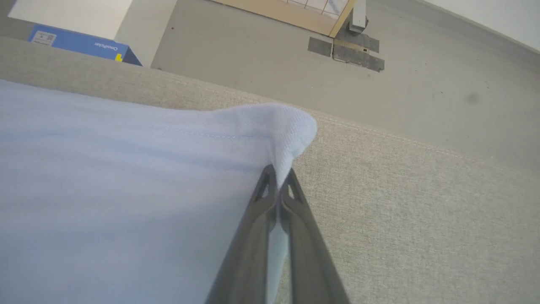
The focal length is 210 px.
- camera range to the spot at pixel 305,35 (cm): 64.5
